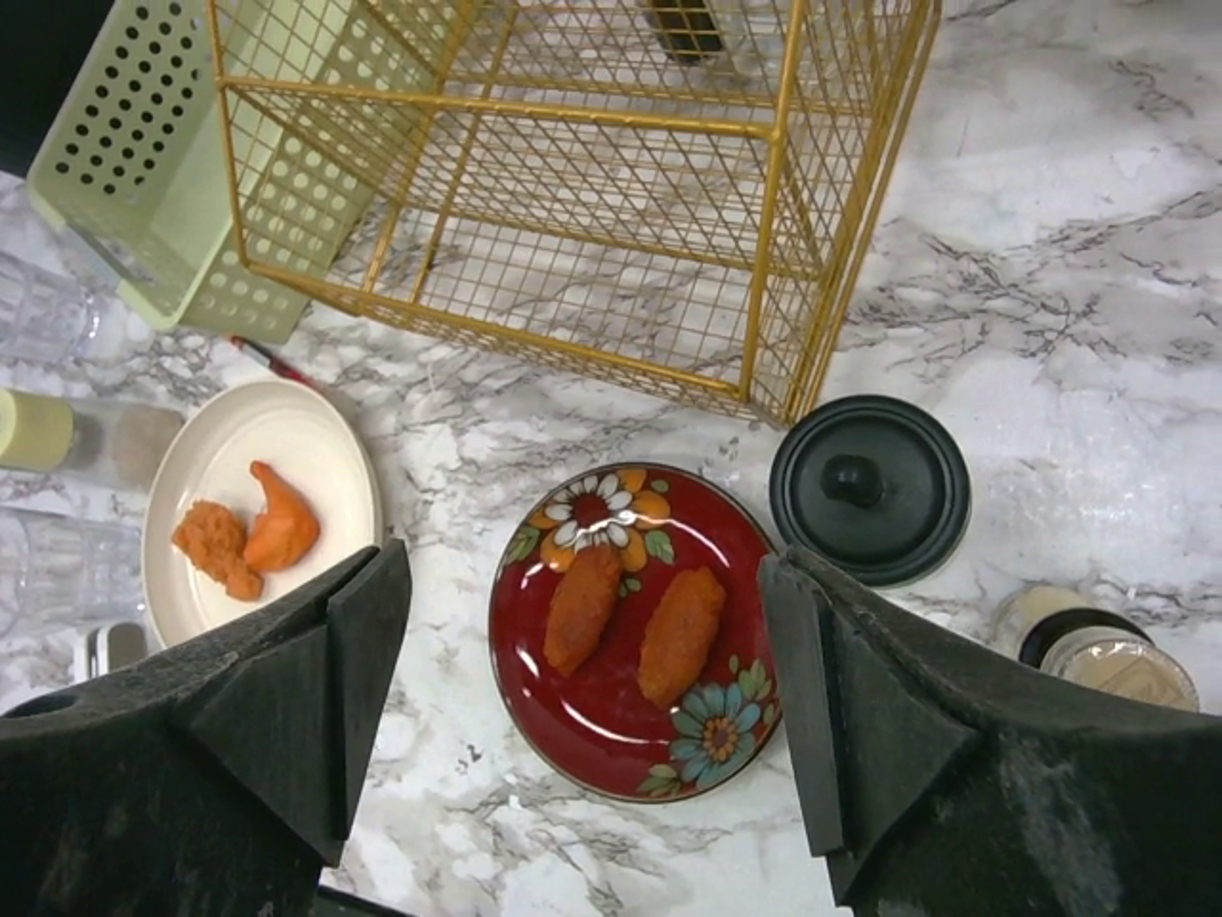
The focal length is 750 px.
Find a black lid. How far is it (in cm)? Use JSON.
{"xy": [871, 488], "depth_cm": 20.5}
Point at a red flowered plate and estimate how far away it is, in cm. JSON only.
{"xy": [631, 749], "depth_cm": 35.8}
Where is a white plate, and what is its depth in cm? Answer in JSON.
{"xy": [273, 421], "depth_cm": 48.7}
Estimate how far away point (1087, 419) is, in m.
0.309
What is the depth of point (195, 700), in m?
0.076
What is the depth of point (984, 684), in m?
0.079
